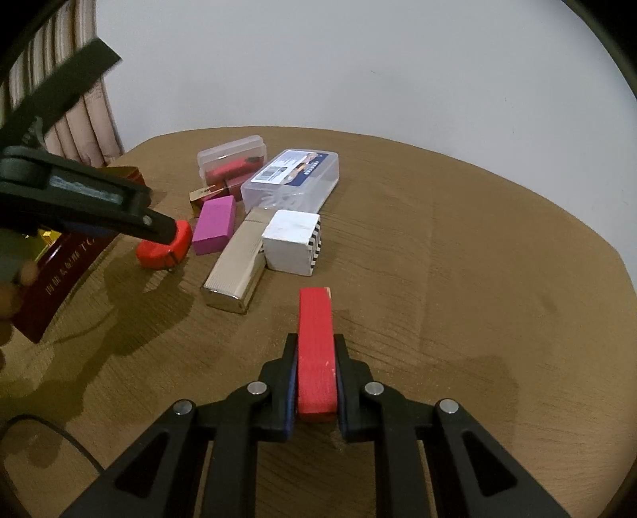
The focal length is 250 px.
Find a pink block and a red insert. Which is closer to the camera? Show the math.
Pink block: pixel (215, 225), depth ≈ 17.6 cm
Red insert: pixel (317, 362), depth ≈ 9.3 cm
Depths: 9.3 < 17.6
Closer to the camera: red insert
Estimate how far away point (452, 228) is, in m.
0.19
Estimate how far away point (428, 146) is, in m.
0.33
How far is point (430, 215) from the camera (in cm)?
20.4
